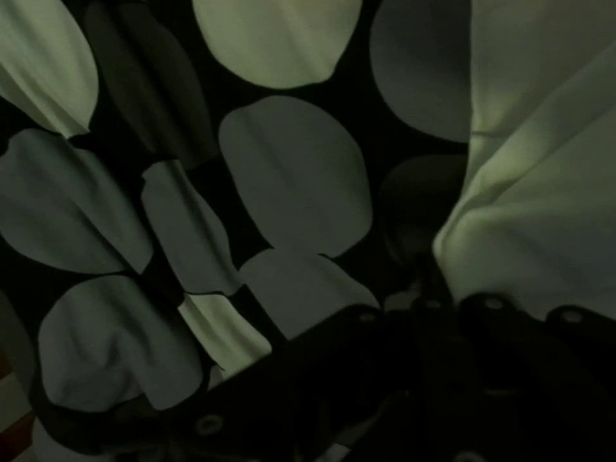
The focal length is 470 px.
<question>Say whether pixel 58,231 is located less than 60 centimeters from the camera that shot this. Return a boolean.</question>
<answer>true</answer>
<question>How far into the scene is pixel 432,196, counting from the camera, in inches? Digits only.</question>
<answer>9.1</answer>
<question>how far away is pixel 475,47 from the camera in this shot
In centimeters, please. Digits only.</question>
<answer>19.9</answer>
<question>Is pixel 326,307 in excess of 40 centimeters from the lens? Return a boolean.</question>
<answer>false</answer>
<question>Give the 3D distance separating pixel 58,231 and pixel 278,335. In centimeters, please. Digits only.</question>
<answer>16.6</answer>
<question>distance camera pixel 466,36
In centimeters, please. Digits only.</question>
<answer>20.0</answer>
